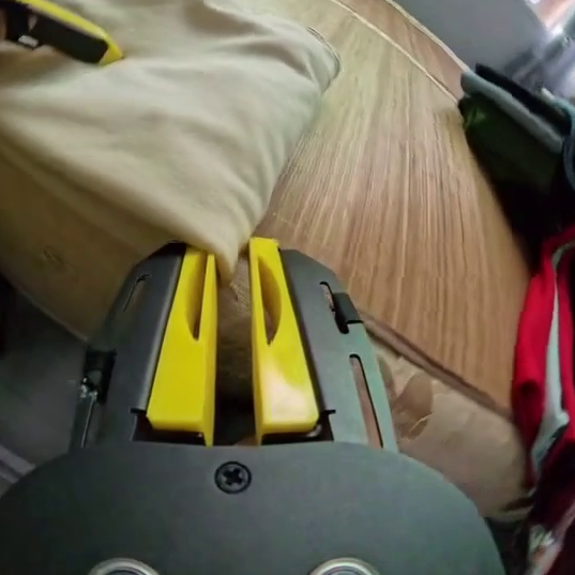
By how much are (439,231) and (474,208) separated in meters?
0.178

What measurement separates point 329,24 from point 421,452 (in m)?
0.728

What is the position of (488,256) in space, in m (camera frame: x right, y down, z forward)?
(0.343, -0.042, 0.449)

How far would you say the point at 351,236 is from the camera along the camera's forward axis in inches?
11.15

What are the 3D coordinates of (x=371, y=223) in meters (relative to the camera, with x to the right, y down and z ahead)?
(0.089, -0.065, 0.306)

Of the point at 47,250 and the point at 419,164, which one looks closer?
the point at 47,250

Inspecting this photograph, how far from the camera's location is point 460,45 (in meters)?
1.375

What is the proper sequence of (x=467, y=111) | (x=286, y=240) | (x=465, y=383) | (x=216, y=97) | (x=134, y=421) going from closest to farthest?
1. (x=134, y=421)
2. (x=216, y=97)
3. (x=286, y=240)
4. (x=465, y=383)
5. (x=467, y=111)

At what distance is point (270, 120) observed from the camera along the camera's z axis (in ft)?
0.626

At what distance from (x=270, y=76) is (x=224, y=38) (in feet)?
0.272

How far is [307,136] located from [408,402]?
0.959ft

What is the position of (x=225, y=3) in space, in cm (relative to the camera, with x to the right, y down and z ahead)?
(-5.4, -30.8, 22.7)

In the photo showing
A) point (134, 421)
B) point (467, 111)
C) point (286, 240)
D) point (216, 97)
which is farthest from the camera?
point (467, 111)

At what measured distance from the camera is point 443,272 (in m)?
0.356

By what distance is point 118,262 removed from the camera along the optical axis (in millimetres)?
174

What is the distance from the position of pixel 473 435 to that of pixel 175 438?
388 millimetres

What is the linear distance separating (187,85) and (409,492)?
23.3 cm

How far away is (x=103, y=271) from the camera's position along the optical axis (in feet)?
0.590

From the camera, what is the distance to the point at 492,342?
372 mm

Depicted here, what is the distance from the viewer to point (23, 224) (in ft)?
0.532

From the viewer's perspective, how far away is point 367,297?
0.881 ft

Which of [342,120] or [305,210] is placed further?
[342,120]

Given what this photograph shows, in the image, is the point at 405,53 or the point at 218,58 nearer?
the point at 218,58
